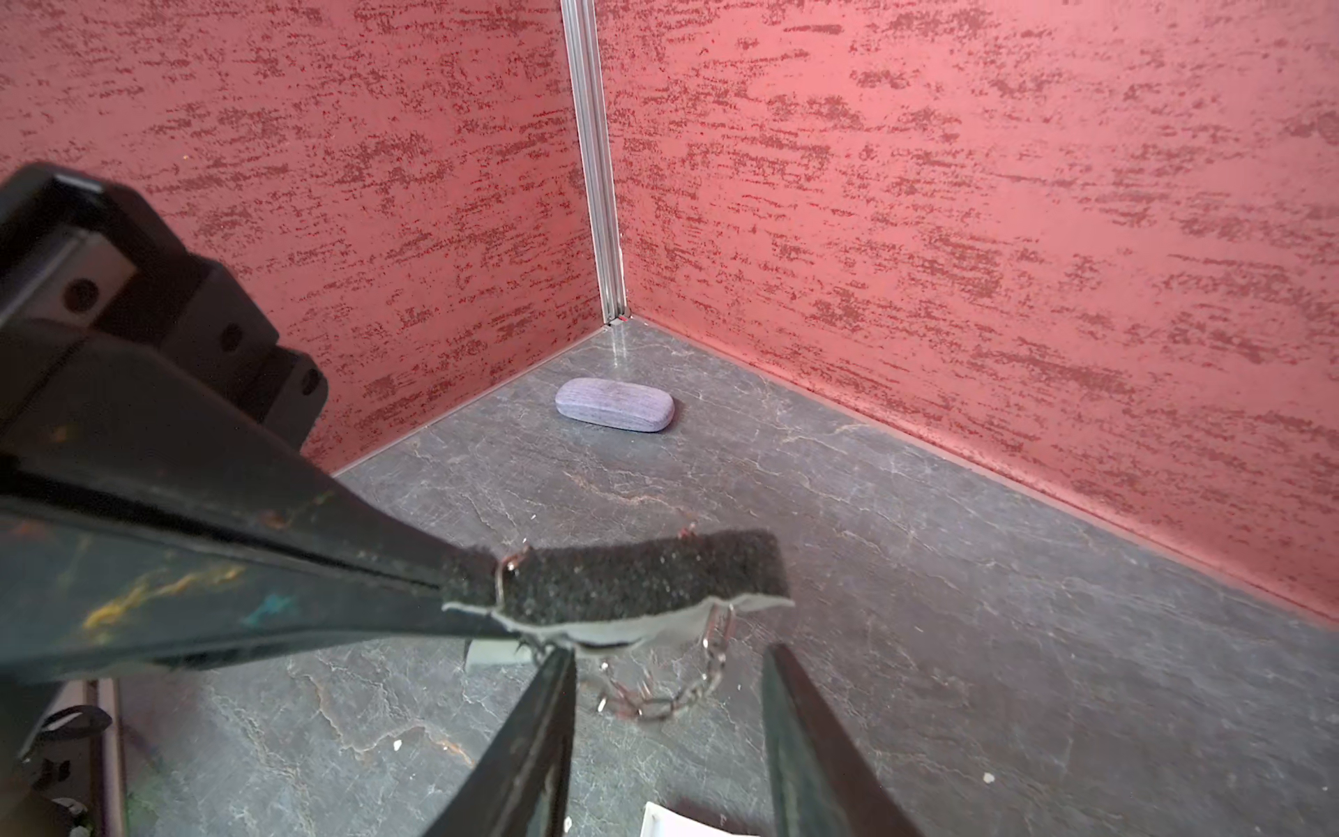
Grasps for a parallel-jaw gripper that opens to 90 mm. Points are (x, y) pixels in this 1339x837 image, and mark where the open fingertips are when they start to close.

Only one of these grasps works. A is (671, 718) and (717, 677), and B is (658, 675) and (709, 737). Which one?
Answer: B

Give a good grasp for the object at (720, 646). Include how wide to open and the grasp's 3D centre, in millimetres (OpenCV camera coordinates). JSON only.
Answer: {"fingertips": [[668, 682], [689, 730]], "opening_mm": 35, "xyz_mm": [14, 211, 359]}

